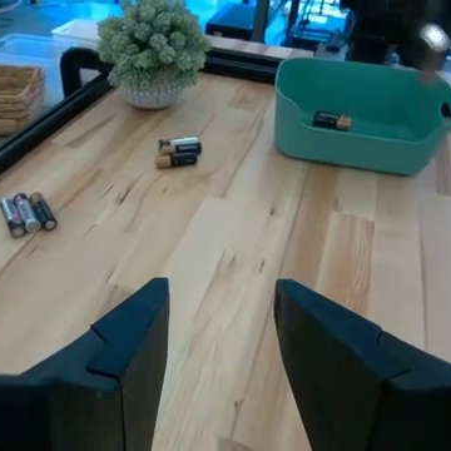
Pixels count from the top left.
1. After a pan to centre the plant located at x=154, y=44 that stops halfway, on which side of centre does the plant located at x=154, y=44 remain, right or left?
left
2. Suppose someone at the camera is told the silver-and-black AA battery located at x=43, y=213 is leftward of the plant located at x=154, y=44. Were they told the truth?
yes
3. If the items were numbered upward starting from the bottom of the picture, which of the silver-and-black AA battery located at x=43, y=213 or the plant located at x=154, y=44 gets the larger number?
the plant
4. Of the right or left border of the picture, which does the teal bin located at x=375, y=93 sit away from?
left
